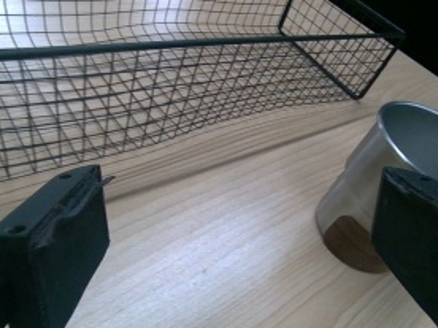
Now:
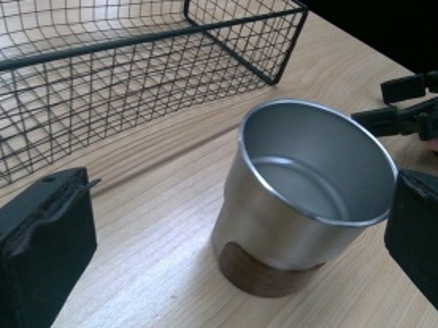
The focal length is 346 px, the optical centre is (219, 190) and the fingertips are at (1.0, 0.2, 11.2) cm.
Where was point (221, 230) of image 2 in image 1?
[332, 206]
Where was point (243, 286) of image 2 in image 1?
[346, 257]
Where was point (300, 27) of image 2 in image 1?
[394, 50]
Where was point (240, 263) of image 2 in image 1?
[351, 235]
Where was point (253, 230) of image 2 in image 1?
[368, 207]
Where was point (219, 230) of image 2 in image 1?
[329, 207]
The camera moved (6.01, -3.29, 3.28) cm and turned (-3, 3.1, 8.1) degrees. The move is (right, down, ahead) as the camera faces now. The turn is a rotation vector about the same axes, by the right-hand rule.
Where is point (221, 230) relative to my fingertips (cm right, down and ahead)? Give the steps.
Match in image 1: (332, 206)
Lens distortion: small
With the camera's turn undone = (332, 206) rotated by (3, -3.1, -8.1) degrees = (312, 173)
Shift in x = 312 - 221 = 91 px
Pixels from centre = 312 - 219 = 93 px
Depth = (focal length * move right - pixels from centre * move ahead) / shift = (346 * 6.01 - 93 * 3.28) / 91 = (2079.46 - 305.04) / 91 = 1774.42 / 91 = 19.5 cm
Right of the camera = (x - centre x) * depth / focal length = (221 - 219) * 19.5 / 346 = 0.1 cm
Down from the camera = (y - centre y) * depth / focal length = (230 - 190) * 19.5 / 346 = 2.3 cm
From the fingertips = (right, down, depth) - fingertips = (0.1, 2.3, 19.5) - (1.0, 0.2, 11.2) = (-0.9, 2.1, 8.3) cm
Between the fingers? no
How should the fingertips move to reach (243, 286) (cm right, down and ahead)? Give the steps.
Match in image 1: (346, 257)
Lens distortion: small
With the camera's turn undone = (346, 257) rotated by (3, -3.1, -8.1) degrees = (331, 221)
Shift in x = 331 - 243 = 88 px
Pixels from centre = 331 - 219 = 112 px
Depth = (focal length * move right - pixels from centre * move ahead) / shift = (346 * 6.01 - 112 * 3.28) / 88 = (2079.46 - 367.36) / 88 = 1712.1 / 88 = 19.5 cm
Right of the camera = (x - centre x) * depth / focal length = (243 - 219) * 19.5 / 346 = 1.4 cm
Down from the camera = (y - centre y) * depth / focal length = (286 - 190) * 19.5 / 346 = 5.4 cm
From the fingertips = (right, down, depth) - fingertips = (1.4, 5.4, 19.5) - (1.0, 0.2, 11.2) = (0.4, 5.2, 8.3) cm
Between the fingers? no
